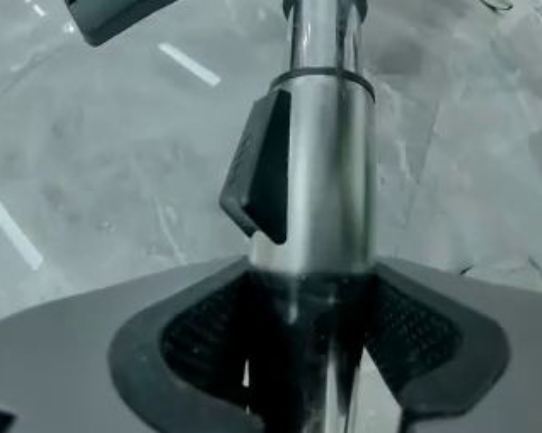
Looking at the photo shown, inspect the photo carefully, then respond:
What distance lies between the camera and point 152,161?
8.13 inches

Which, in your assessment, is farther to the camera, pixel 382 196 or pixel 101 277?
pixel 382 196

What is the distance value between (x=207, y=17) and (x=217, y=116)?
148 mm

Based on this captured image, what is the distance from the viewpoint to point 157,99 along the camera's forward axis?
0.712 feet

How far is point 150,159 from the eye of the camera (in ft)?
0.68

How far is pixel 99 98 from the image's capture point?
0.679 ft

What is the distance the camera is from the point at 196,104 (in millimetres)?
223

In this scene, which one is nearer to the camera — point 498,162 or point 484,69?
point 498,162

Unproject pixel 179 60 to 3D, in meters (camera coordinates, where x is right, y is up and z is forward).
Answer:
(-0.100, 0.154, 0.230)

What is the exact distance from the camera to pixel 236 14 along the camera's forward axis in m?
0.26

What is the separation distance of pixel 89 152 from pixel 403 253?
0.942 ft

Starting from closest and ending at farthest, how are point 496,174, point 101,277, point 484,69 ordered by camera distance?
point 101,277
point 496,174
point 484,69

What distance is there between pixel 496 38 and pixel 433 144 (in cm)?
50.6

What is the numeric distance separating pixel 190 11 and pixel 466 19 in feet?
2.00

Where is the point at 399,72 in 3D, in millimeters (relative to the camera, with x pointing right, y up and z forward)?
(174, 187, 281)

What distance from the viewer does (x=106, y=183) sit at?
196 mm

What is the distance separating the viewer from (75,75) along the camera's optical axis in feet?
0.68
